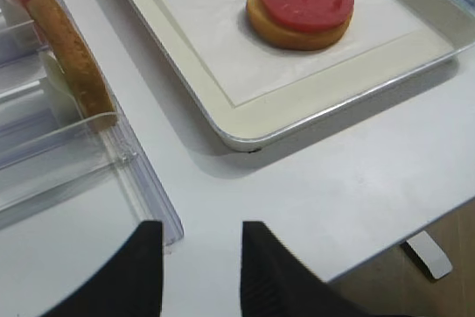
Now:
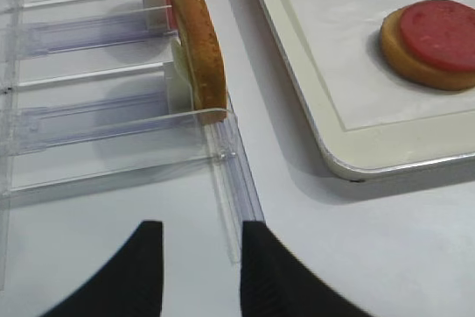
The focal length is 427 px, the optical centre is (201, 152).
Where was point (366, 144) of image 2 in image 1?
[255, 115]
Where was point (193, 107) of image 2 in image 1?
[82, 117]
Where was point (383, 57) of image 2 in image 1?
[254, 31]
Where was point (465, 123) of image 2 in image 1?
[336, 76]
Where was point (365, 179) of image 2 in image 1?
[261, 148]
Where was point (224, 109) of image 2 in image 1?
[112, 112]
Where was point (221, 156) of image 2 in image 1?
[123, 159]
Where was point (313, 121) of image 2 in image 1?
[202, 104]
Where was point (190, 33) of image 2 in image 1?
[54, 44]
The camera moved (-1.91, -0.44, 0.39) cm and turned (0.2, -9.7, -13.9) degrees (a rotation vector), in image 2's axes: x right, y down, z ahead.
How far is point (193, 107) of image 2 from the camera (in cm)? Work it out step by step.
In image 1: (82, 117)
Lens distortion: small
Without the rotation = (82, 117) rotated by (-0.2, 9.7, 13.9) degrees = (168, 101)
Shift in x = 168 − 193 = -25 px
Pixels from centre = 168 − 201 = -33 px
Depth = (focal length × move right − pixels from centre × move ahead) / shift = (427 × (-1.91) − (-33) × 0.39) / (-25) = (-815.57 − (-12.87)) / (-25) = -802.7 / (-25) = 32.1 cm
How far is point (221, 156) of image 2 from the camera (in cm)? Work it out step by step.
In image 1: (123, 159)
Lens distortion: small
Without the rotation = (123, 159) rotated by (-0.2, 9.7, 13.9) degrees = (196, 150)
Shift in x = 196 − 221 = -25 px
Pixels from centre = 196 − 201 = -5 px
Depth = (focal length × move right − pixels from centre × move ahead) / shift = (427 × (-1.91) − (-5) × 0.39) / (-25) = (-815.57 − (-1.95)) / (-25) = -813.62 / (-25) = 32.5 cm
